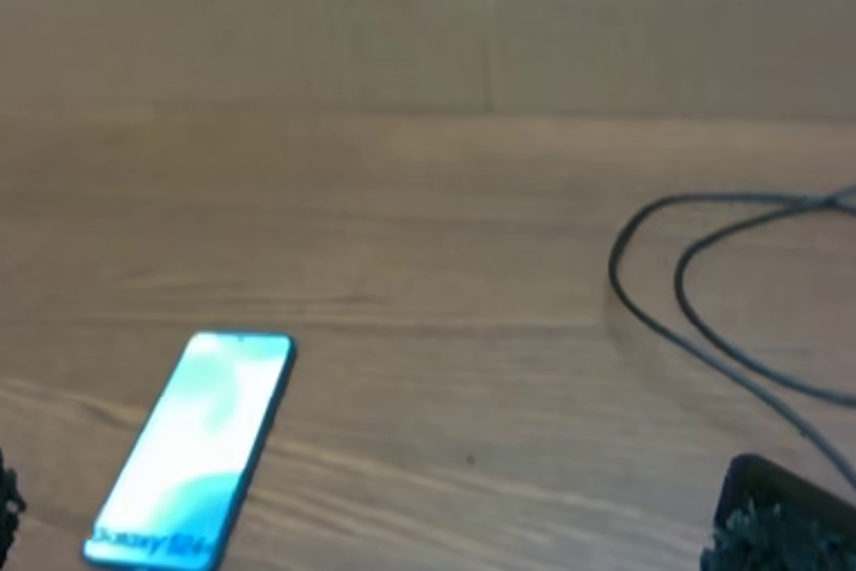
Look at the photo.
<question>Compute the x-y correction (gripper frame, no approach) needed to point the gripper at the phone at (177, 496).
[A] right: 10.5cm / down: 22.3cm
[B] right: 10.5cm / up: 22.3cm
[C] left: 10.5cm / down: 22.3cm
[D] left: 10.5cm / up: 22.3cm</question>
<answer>C</answer>
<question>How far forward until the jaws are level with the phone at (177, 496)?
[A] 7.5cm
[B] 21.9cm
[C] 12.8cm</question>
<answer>B</answer>
